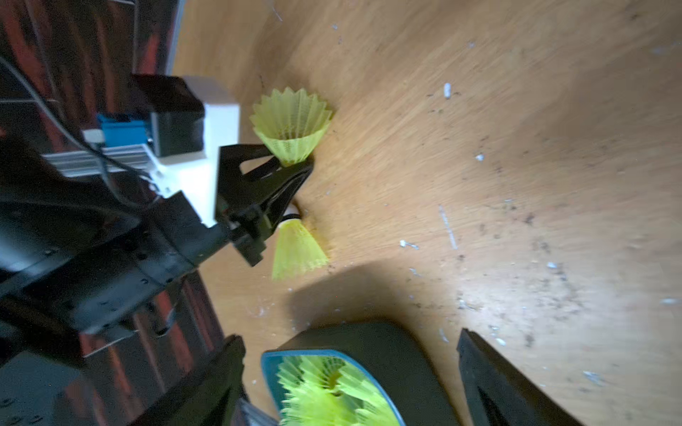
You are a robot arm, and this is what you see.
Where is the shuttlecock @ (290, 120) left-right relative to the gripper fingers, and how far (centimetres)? left: 5.2
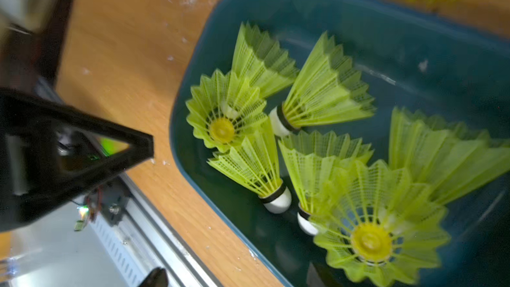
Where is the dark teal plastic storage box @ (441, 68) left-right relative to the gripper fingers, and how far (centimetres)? right: 12.4
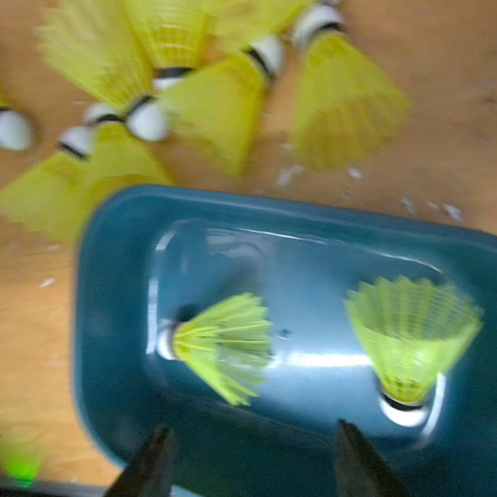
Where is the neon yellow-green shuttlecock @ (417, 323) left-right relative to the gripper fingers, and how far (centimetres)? right: 9.1
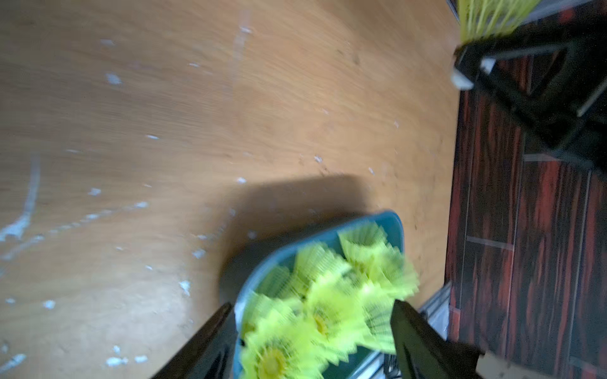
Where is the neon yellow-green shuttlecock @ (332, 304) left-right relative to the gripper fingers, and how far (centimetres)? right: 2.5
